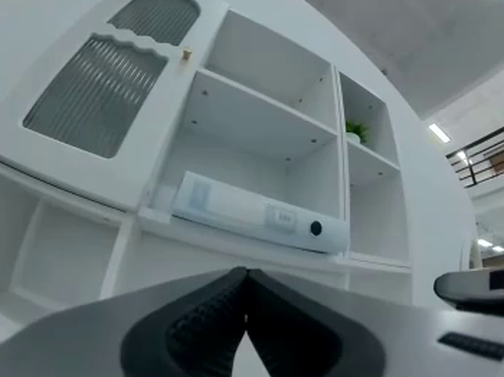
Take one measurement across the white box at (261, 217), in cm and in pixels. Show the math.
True size ≈ 6.5 cm
Endpoints: (255, 238), (267, 198)
Apparent size = √((267 - 255)² + (238 - 198)²) = 42 px
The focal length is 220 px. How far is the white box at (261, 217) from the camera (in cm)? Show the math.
Depth = focal length · true size / apparent size = 220 · 6.5 / 42 = 34.0 cm
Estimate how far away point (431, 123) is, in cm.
410.2
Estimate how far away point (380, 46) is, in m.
4.051
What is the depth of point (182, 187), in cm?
29.3
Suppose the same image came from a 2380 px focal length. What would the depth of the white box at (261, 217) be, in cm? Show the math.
Depth = focal length · true size / apparent size = 2380 · 6.5 / 42 = 368.3 cm
